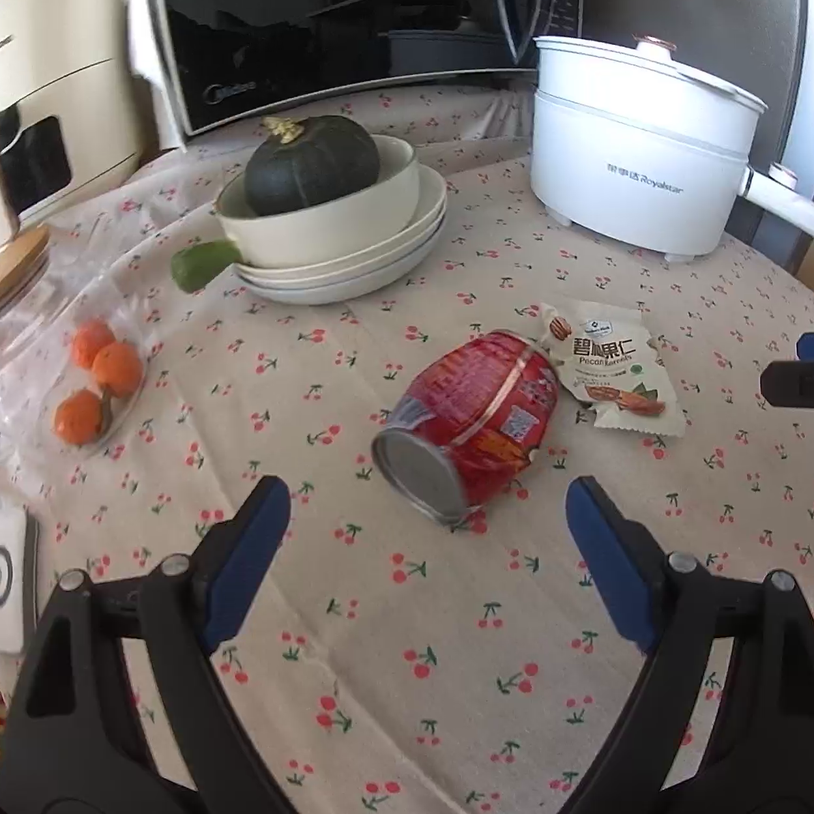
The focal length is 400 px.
- Tell me the width of the red aluminium milk-drink can at pixel (x=467, y=427) in the real world. Answer in centimetres. A rough figure will do. Leave out the unit.
= 6
- From the image, estimate how long the red aluminium milk-drink can at pixel (x=467, y=427) really is. Answer in centimetres. A rough figure will do. Leave out the unit.
= 9
- Depth-wise, which is further back, the white Royalstar cooker at pixel (x=640, y=139) or the red aluminium milk-drink can at pixel (x=467, y=427)?
= white Royalstar cooker
